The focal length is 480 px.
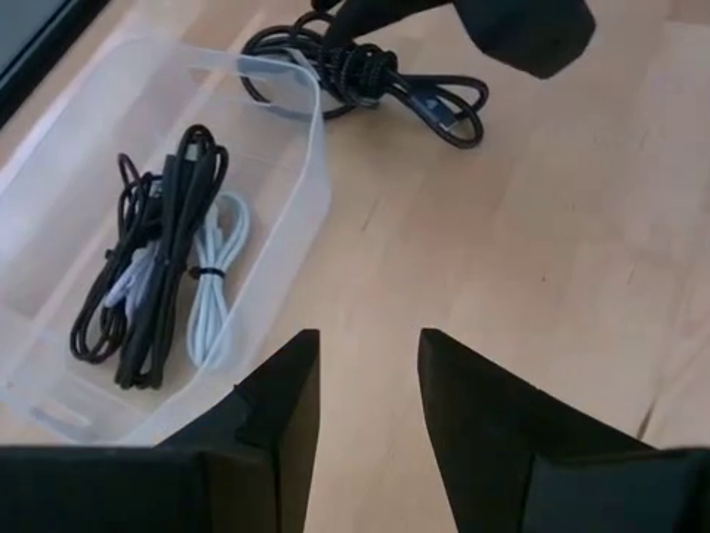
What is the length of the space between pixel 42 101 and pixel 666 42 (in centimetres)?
47.2

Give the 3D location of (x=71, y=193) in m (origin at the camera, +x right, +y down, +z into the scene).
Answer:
(-0.210, -0.054, 0.340)

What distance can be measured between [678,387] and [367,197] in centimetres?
19.5

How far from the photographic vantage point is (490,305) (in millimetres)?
275

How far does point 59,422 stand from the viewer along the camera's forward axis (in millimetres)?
259

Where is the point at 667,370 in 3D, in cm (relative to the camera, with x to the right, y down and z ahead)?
(15.8, 5.3, 25.2)

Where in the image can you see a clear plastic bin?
[305, 176]

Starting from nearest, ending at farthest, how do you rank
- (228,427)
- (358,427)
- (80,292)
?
(228,427), (358,427), (80,292)

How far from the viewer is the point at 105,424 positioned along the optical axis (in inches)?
10.12

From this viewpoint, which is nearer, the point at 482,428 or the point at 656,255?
the point at 482,428

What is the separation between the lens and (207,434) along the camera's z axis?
0.060m

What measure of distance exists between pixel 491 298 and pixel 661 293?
0.295 feet

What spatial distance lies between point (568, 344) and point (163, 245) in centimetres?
22.9

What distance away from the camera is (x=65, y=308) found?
294mm

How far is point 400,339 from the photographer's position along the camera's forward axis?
0.882 ft

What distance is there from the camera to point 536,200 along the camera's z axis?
298 millimetres

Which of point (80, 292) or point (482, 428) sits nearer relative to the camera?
point (482, 428)

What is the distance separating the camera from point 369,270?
0.290m
